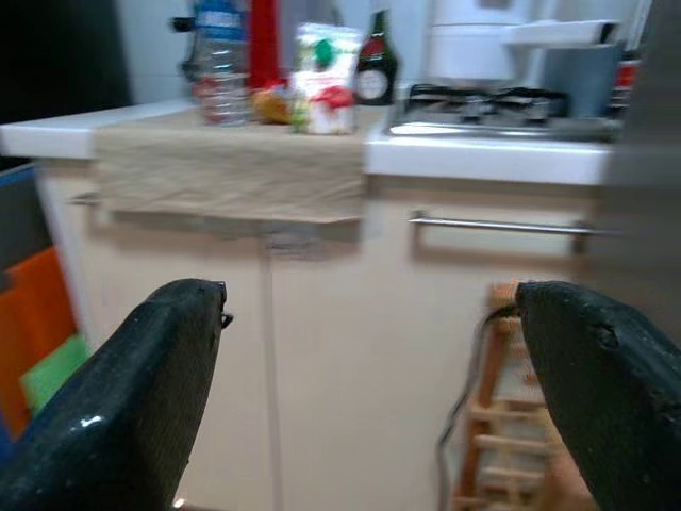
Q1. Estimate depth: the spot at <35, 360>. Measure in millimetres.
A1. about 638 millimetres

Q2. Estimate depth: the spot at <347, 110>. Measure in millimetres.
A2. about 481 millimetres

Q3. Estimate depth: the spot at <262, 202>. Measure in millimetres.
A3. about 499 millimetres

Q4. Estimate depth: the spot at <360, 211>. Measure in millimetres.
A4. about 489 millimetres

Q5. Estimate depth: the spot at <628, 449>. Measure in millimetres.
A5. about 64 millimetres

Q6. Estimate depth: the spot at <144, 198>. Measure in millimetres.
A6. about 520 millimetres

